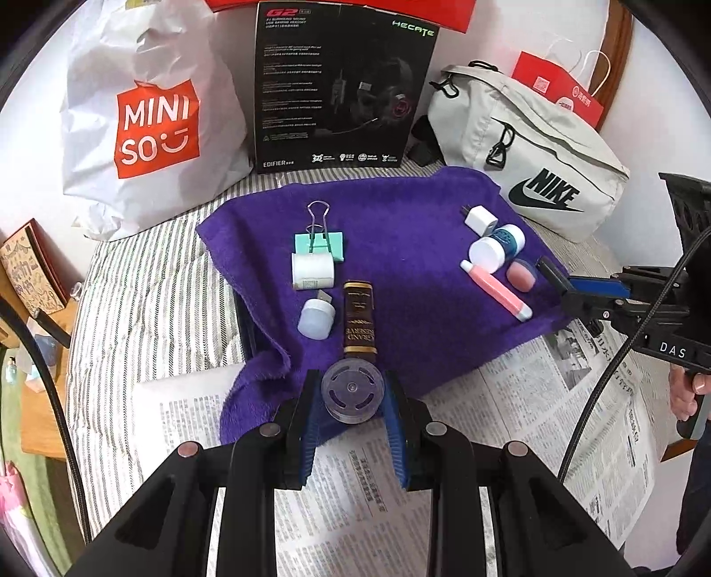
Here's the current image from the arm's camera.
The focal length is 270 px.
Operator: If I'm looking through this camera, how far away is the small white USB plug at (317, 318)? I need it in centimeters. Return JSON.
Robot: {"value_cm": 18.3}
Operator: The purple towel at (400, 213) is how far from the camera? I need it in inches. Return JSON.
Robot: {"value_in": 11.4}
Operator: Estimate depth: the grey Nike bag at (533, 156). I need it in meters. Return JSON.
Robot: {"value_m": 0.270}
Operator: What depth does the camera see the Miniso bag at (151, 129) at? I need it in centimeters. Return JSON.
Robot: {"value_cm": 14.5}
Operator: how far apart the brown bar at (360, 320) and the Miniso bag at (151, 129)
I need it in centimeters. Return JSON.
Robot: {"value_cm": 24.2}
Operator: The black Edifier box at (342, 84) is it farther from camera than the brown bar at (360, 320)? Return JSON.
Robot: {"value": true}
